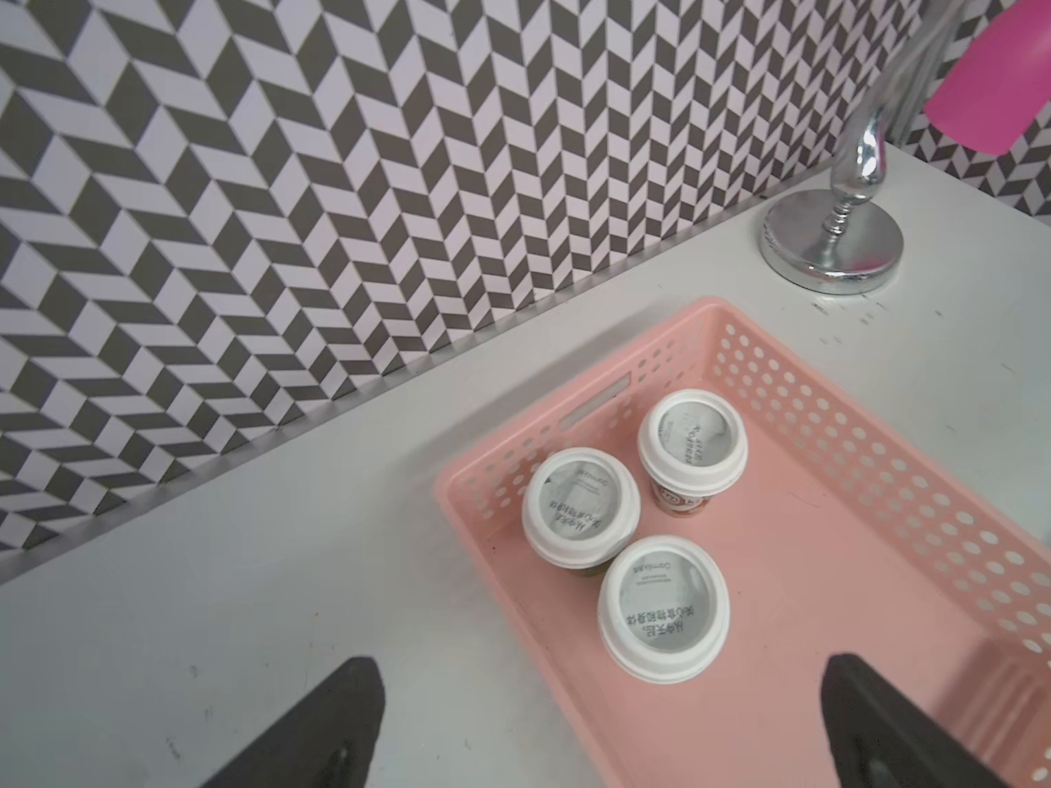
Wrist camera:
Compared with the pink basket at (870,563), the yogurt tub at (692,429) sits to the left in the photo.
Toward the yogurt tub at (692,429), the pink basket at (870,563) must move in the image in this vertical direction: up.
